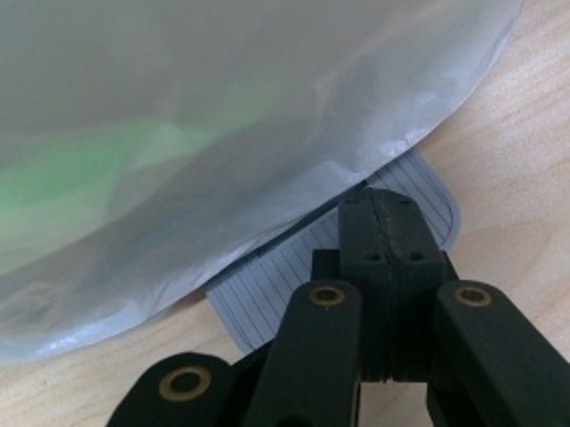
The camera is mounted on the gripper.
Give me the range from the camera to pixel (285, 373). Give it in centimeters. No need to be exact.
~6 cm
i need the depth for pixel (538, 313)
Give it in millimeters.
~117 mm
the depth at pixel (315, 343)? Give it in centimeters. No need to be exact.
~6 cm
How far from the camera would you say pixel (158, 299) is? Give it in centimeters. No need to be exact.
~14 cm
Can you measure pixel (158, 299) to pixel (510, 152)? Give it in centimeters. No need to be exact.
~12 cm
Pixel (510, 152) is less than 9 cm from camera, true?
no
